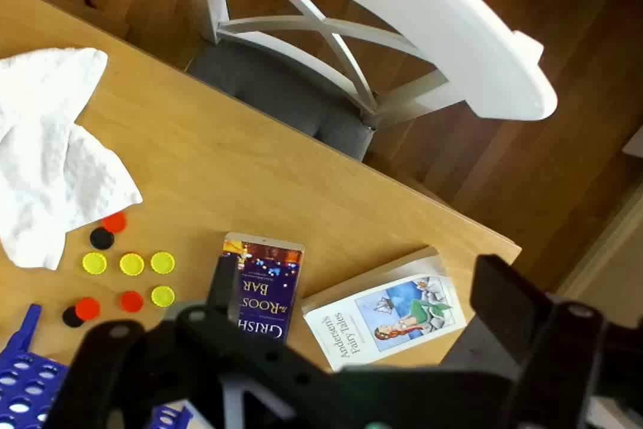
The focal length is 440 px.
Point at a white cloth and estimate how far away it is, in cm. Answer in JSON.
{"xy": [55, 180], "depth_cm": 56.1}
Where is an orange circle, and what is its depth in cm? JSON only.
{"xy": [113, 222], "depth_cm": 59.2}
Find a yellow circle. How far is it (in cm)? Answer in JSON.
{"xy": [131, 261], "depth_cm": 60.6}
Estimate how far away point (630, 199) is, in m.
1.379
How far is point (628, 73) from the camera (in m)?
1.278
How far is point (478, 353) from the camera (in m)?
0.925
